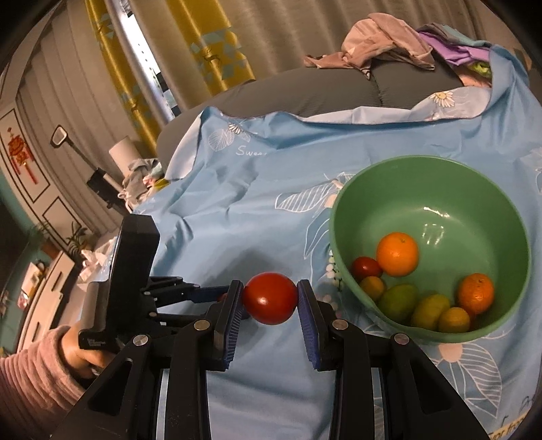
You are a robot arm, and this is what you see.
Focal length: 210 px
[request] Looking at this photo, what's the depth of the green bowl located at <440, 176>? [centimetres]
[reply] 18.0 centimetres
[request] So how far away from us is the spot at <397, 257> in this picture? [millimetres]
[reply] 169 millimetres
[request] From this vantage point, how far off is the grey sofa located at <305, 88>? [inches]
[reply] 17.9 inches
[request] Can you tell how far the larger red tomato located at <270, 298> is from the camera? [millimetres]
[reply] 106 millimetres
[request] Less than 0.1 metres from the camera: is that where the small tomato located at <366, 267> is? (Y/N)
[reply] N
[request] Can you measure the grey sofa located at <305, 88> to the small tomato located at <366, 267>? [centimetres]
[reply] 49.3 centimetres
